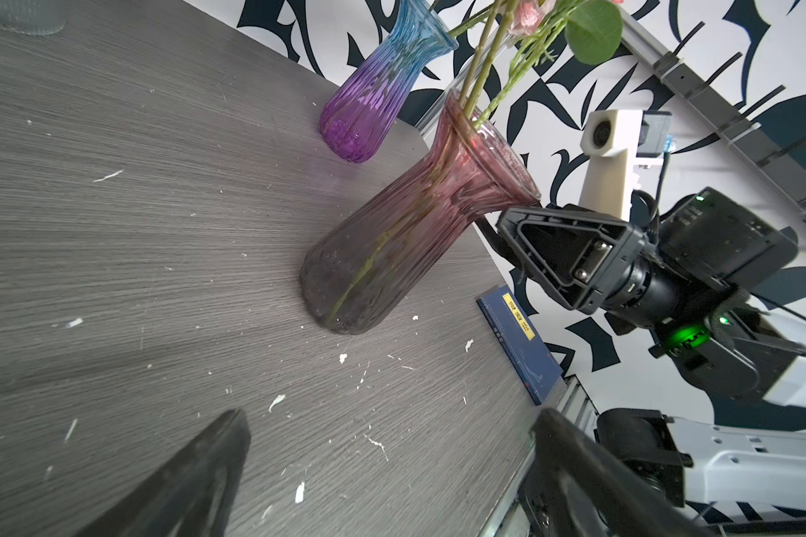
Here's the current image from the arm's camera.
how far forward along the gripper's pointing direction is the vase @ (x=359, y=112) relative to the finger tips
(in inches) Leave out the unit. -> 17.2
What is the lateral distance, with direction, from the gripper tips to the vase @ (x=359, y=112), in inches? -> 1.4 to the left
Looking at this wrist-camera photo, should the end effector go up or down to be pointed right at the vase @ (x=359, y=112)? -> up
